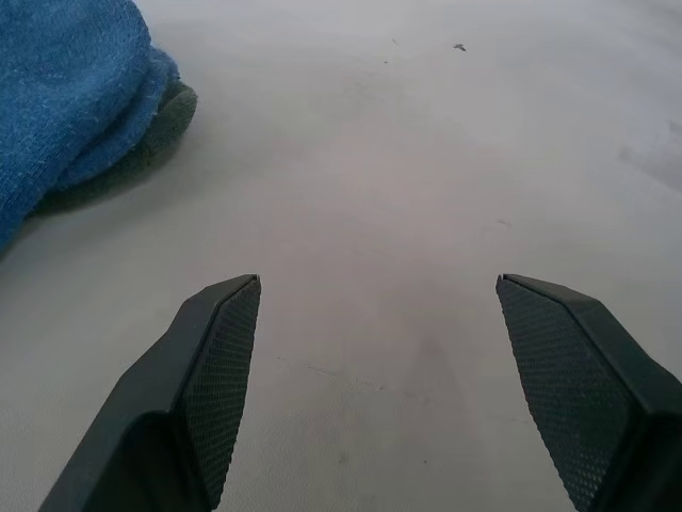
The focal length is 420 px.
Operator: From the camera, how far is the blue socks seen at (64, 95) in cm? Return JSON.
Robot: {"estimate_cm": 13.1}
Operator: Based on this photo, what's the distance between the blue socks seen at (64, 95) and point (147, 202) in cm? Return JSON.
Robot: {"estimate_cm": 4.1}
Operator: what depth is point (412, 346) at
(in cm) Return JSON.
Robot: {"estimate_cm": 11.6}
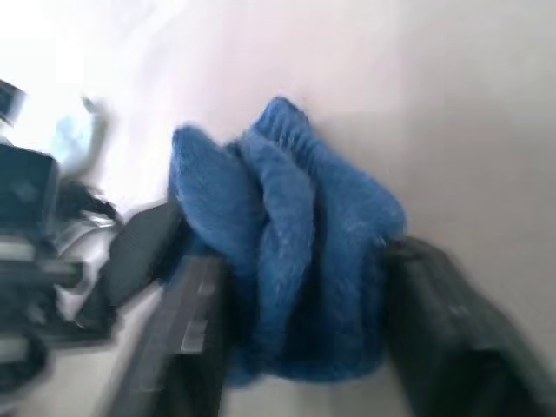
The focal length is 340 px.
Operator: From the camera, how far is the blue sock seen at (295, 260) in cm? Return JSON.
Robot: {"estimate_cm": 7.3}
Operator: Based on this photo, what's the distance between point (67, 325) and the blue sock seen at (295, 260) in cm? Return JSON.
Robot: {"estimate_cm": 10.9}
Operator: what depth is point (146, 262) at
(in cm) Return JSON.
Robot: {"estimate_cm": 12.1}
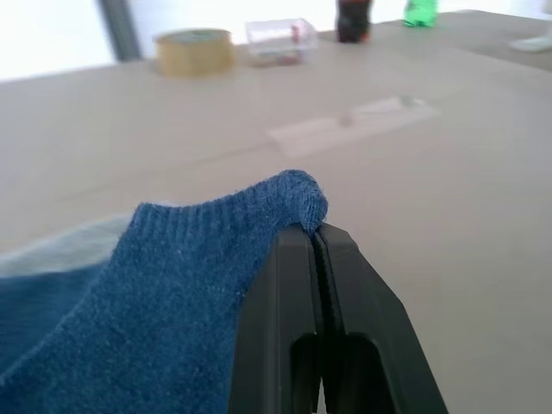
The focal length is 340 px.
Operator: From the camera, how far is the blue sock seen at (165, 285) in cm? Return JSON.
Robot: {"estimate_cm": 11.7}
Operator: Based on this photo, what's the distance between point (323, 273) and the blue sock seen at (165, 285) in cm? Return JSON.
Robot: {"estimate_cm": 6.7}
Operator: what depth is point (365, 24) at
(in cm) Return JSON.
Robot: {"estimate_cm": 56.4}
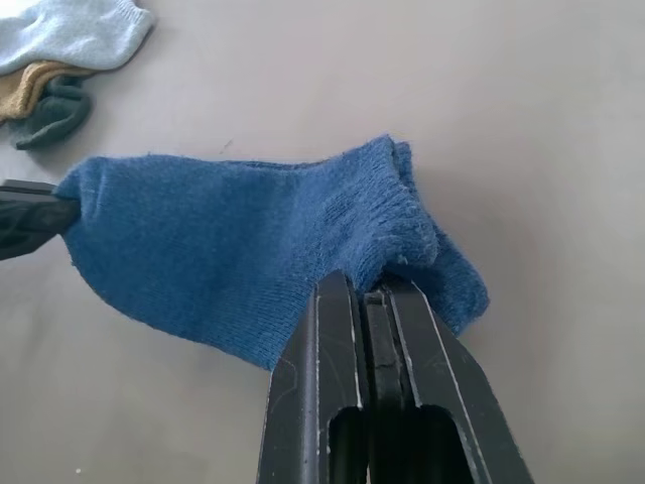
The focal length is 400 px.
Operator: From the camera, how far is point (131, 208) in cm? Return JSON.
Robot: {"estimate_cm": 15.4}
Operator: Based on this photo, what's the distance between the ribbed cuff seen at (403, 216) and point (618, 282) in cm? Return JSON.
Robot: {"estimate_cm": 7.5}
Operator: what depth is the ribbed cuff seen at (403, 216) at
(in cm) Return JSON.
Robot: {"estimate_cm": 9.8}
